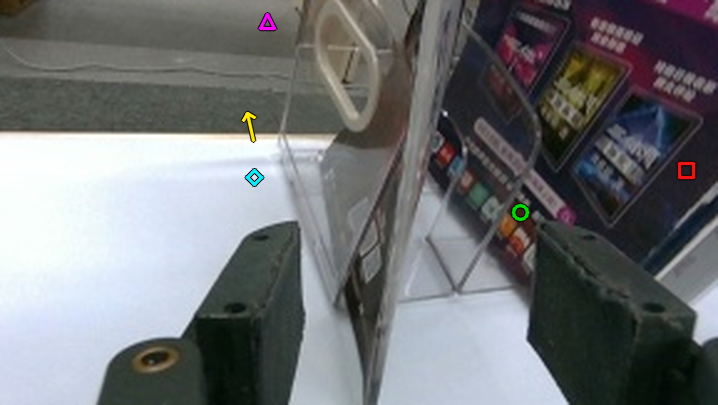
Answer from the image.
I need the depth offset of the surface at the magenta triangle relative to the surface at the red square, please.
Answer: 1.777 m
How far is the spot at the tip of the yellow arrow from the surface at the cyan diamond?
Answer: 1.250 m
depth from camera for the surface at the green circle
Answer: 0.343 m
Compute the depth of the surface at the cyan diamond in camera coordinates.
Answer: 0.367 m
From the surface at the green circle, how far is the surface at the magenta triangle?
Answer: 1.873 m
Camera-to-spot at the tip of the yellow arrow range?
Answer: 1.569 m
